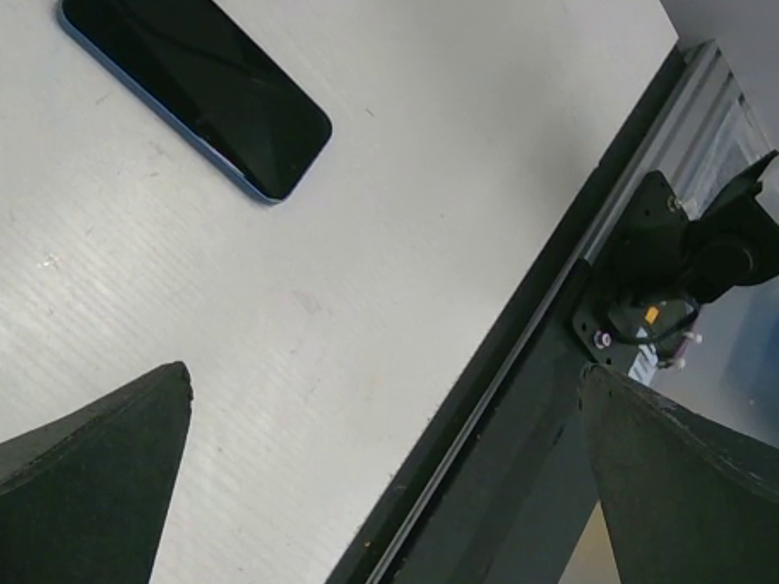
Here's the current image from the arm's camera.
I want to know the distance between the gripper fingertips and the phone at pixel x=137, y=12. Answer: Estimated at 281 mm.
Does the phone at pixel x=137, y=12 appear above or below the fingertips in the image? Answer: In the image, the phone at pixel x=137, y=12 is above the fingertips.
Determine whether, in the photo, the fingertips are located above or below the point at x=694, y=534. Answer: The fingertips appear above the point at x=694, y=534 in the photo.
